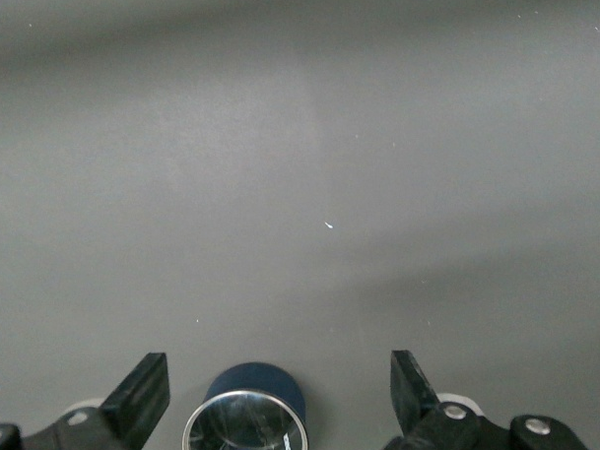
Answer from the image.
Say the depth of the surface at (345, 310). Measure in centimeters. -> around 57.1 cm
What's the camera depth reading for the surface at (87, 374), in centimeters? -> around 59.7 cm
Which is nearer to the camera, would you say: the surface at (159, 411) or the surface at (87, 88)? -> the surface at (159, 411)
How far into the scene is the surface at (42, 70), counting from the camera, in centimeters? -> around 52.7 cm
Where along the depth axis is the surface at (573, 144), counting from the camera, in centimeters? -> around 52.6 cm
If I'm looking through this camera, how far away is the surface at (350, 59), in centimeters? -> around 51.5 cm
